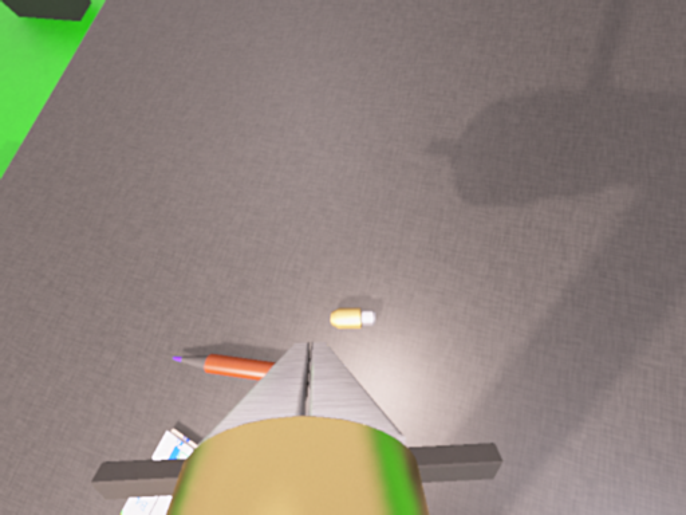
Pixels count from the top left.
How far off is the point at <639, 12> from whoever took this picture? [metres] Roughly 0.366 m
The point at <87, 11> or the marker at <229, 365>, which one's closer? The marker at <229, 365>
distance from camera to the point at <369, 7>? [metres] Roughly 0.431 m
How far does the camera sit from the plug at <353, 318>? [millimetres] Roughly 296 mm
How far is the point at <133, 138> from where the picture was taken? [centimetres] Roughly 42.6 cm
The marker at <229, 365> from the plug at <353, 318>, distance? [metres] Roughly 0.130 m
